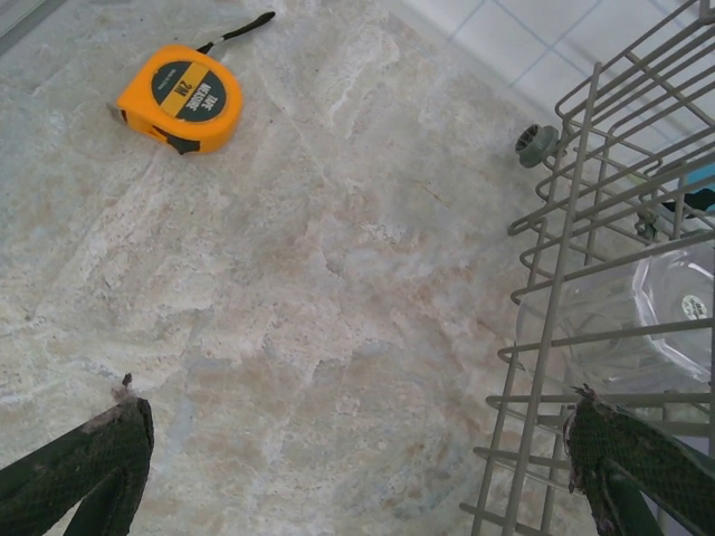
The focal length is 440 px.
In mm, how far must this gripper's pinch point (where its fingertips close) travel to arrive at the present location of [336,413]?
166

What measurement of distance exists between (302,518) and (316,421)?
49 mm

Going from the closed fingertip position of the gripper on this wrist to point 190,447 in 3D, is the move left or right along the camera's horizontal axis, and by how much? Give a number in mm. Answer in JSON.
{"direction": "left", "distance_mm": 85}

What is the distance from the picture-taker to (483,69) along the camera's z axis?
15.30 inches

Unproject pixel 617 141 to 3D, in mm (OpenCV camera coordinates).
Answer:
(215, -106, 357)

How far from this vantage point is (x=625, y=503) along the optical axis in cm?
8.1

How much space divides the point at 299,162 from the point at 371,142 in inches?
2.34

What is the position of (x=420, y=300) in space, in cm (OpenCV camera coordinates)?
(4.3, 2.1, 29.6)

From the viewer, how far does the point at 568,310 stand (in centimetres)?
23.2

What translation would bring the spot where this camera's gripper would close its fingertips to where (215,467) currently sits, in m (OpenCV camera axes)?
(-0.073, 0.067, 0.126)

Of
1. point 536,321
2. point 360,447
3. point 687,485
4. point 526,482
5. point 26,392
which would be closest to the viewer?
point 687,485

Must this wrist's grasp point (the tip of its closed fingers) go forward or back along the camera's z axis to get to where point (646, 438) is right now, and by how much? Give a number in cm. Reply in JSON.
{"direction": "back", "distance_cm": 2.3}

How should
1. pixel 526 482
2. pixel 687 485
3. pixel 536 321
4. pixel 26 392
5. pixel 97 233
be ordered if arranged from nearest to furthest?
pixel 687 485, pixel 26 392, pixel 97 233, pixel 526 482, pixel 536 321

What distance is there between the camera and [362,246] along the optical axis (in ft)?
0.952

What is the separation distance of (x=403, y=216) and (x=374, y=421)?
0.139m

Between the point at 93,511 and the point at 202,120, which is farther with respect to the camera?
the point at 202,120

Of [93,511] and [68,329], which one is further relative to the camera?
[68,329]

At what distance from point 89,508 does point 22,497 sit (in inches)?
0.98

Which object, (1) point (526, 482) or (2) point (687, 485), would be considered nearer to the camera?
(2) point (687, 485)

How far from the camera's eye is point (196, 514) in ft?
0.697

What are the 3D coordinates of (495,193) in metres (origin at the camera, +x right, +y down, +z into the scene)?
(0.112, -0.061, 0.351)

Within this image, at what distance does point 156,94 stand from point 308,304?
0.147 meters

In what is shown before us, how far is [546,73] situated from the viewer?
0.402 metres

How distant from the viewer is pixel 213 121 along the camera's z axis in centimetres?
25.2

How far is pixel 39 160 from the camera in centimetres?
22.9

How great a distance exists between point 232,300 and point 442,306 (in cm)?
14.0

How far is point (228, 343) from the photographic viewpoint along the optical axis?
9.48 inches
